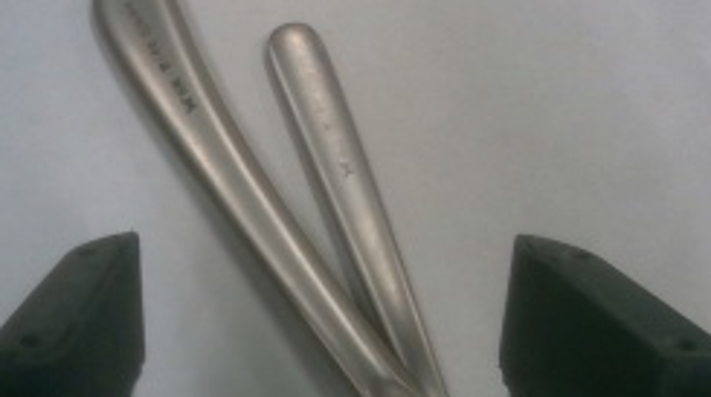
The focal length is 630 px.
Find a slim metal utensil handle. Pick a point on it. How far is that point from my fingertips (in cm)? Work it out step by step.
Where the fingertips would meet: pixel (316, 269), depth ≈ 11.2 cm
Slim metal utensil handle: pixel (303, 70), depth ≈ 14.2 cm
Ahead = object depth - fingertip depth = 14.2 - 11.2 = 3.0 cm
Right of the fingertips ≈ 0.0 cm
Down from the fingertips ≈ -4.3 cm
Total distance = √(ahead² + right² + down²) = √(3.0² + 0.0² + (-4.3)²) = 5.2 cm
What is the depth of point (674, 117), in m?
0.150
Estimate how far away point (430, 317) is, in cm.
13.5
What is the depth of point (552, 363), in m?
0.084
